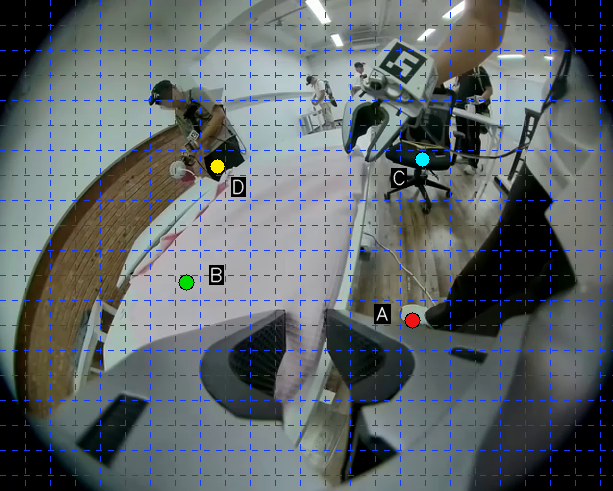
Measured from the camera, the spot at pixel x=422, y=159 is 78.6 cm away.
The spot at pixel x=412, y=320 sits 61.6 cm from the camera.
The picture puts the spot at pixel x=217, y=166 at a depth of 113.1 cm.
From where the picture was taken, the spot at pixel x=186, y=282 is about 15.2 cm away.
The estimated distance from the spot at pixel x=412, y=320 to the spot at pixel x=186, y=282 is 92.5 cm.
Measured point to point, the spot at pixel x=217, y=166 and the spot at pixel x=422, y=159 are 168.1 cm apart.
